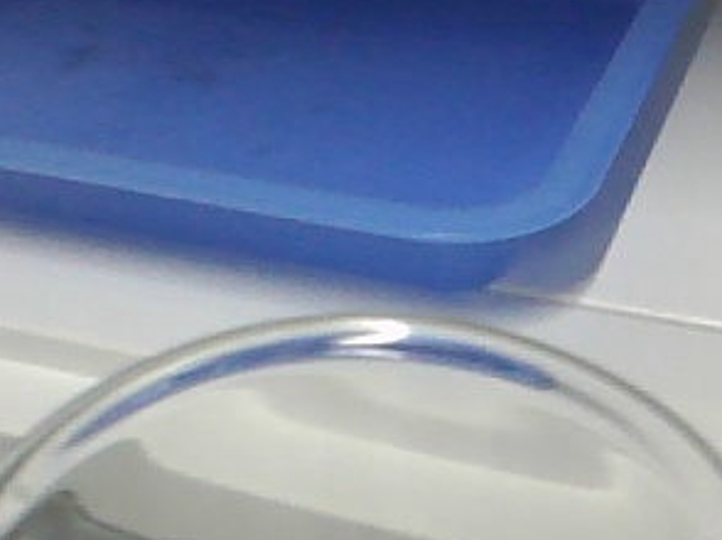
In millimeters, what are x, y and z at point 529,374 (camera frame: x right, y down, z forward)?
(16, 10, 115)

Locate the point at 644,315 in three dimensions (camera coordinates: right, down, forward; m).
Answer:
(0.072, 0.012, 0.307)

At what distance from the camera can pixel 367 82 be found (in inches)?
17.07

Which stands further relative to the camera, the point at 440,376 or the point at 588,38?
the point at 588,38

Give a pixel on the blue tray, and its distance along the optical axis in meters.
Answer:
(175, 42), 0.470 meters

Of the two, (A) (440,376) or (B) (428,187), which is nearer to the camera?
(A) (440,376)

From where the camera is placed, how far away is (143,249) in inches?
13.38

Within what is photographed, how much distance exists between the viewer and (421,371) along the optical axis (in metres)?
0.118

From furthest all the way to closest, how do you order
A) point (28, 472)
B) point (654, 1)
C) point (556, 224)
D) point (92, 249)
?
point (654, 1)
point (92, 249)
point (556, 224)
point (28, 472)

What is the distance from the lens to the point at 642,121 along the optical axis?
34.6 centimetres

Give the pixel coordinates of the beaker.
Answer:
(352,342)

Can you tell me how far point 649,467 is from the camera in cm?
11.2

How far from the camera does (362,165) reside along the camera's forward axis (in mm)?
377

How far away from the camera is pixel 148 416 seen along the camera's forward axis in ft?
0.374

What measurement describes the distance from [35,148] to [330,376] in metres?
0.234

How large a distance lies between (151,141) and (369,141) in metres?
0.071

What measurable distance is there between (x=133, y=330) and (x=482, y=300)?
0.089 meters

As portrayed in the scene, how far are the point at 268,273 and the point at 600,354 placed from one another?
0.092 meters

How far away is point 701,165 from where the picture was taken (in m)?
0.376
